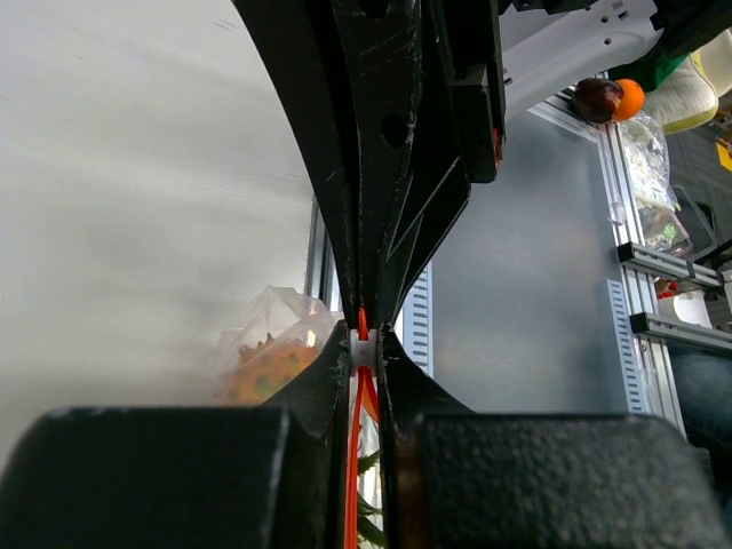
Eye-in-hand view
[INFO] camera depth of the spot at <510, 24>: 0.390m.
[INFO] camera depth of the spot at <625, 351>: 0.675m.
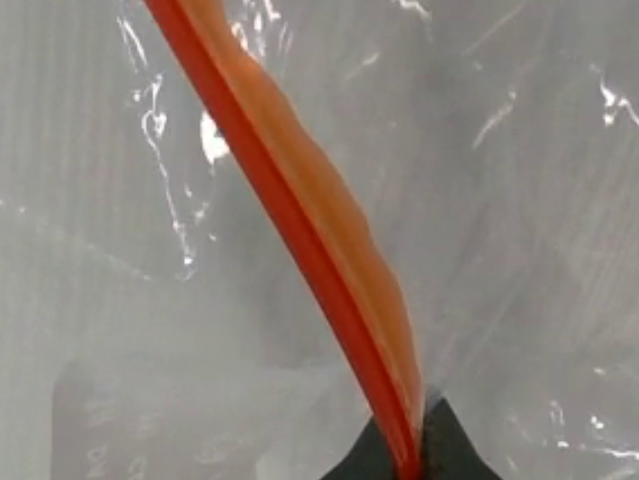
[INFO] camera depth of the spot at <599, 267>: 0.213m.
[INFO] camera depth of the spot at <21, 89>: 0.235m.
